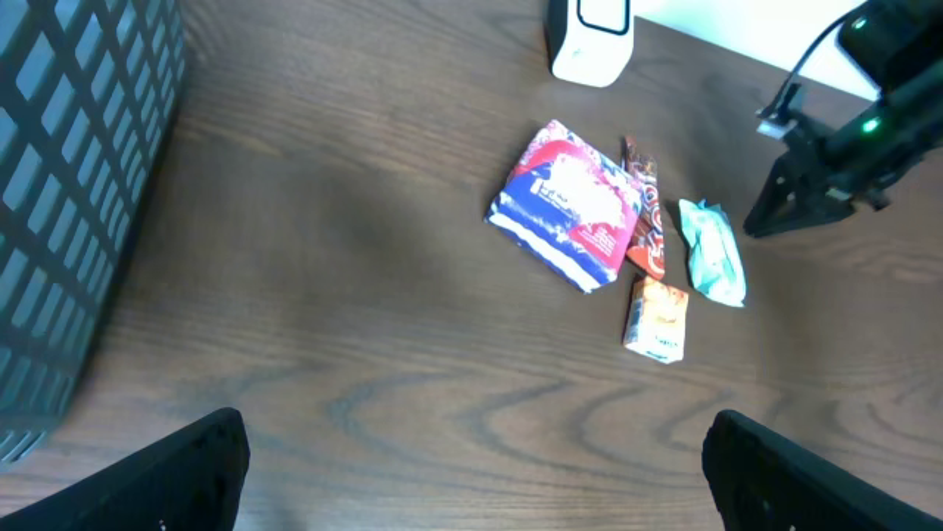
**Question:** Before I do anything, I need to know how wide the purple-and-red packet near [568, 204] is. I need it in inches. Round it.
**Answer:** 5in.

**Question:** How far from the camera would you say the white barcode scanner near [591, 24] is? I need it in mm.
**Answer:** 524mm.

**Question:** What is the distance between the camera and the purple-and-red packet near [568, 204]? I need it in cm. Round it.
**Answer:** 46cm.

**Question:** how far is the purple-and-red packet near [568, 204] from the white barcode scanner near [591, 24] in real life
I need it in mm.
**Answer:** 219mm.

